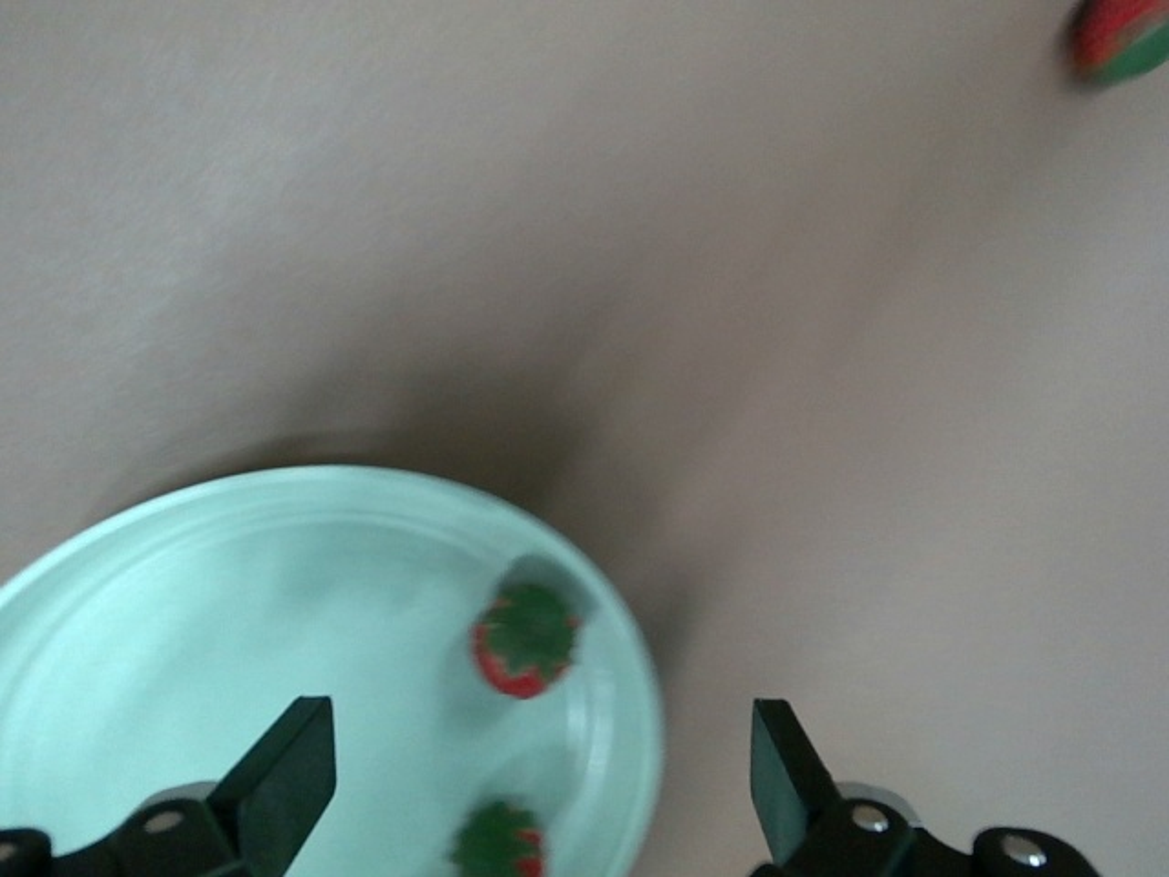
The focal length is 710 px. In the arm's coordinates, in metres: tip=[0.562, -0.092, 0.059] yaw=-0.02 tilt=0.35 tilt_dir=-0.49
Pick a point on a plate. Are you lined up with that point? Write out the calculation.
Plate: pixel (218, 620)
Going straight down, the gripper lands at: (506, 626)
Error right in the image ≈ -0.078 m
Error up in the image ≈ 0.008 m
Image right, in the arm's axes = (cos(yaw), sin(yaw)) = (cos(-0.02), sin(-0.02)) = (1.000, -0.020)
Image up, in the arm's axes = (-sin(yaw), cos(yaw)) = (0.020, 1.000)
Move = error right × image right + error up × image up = -0.078 × (1.000, -0.020) + 0.008 × (0.020, 1.000) = (-0.078, 0.010) m
Target = tip + move = (0.562, -0.092) + (-0.078, 0.010) = (0.484, -0.082) m
Distance to move = √((-0.078)² + 0.010²) = 0.079 m
Lined up (within 0.02 m)? 0.079 ≥ 0.02, so no
